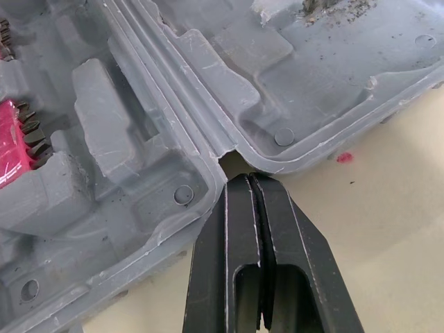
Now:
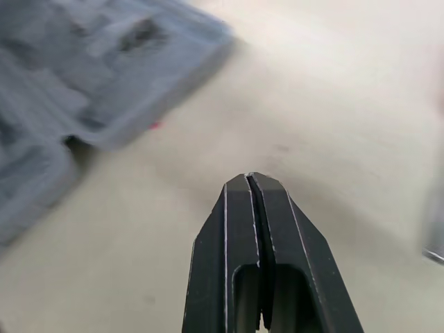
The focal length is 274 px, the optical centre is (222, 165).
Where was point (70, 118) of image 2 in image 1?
[230, 120]
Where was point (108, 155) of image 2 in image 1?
hidden
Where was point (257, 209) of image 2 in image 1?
on the gripper
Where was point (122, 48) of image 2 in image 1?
[303, 8]
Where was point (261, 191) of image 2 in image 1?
on the gripper
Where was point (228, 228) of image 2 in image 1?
on the gripper
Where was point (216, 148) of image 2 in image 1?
out of view
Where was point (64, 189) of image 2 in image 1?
hidden
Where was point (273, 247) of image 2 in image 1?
on the gripper
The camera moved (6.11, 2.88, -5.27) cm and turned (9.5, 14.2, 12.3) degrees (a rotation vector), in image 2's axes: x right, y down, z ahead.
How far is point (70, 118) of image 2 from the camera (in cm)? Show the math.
Match in image 1: (230, 120)
Lens distortion: small
With the camera's turn undone = (230, 120) rotated by (-9.5, -14.2, -12.3) degrees = (157, 172)
Shift in x = 157 - 70 = 87 px
Pixels from centre = 157 - 222 = -65 px
Depth = (focal length × move right - pixels from centre × move ahead) / shift = (274 × 6.11 - (-65) × (-5.27)) / 87 = (1674.14 - 342.55) / 87 = 1331.59 / 87 = 15.3 cm
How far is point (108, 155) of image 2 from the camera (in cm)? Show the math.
Match in image 1: hidden, so can't triangulate
Depth by eye ≈ 15.9 cm
